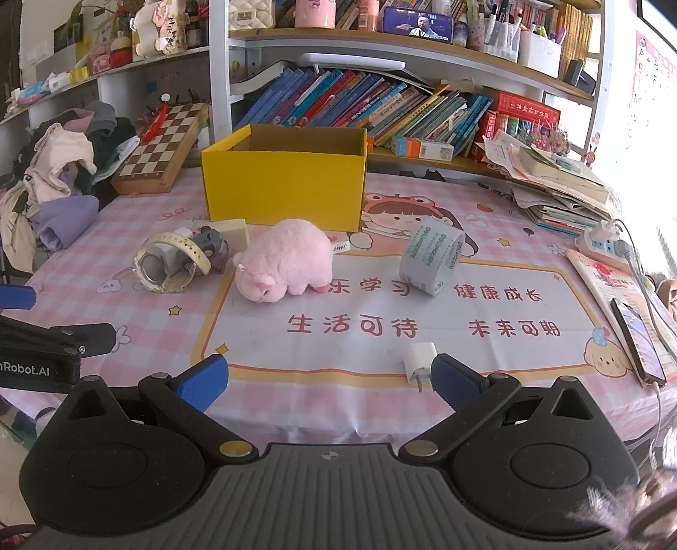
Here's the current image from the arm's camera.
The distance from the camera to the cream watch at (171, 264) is 0.358m.
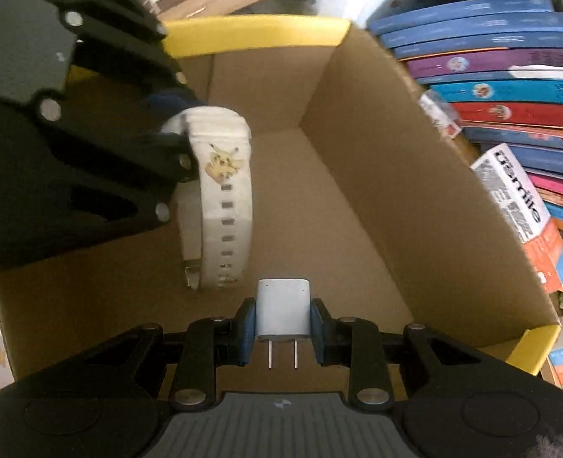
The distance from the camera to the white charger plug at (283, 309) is 0.131m.
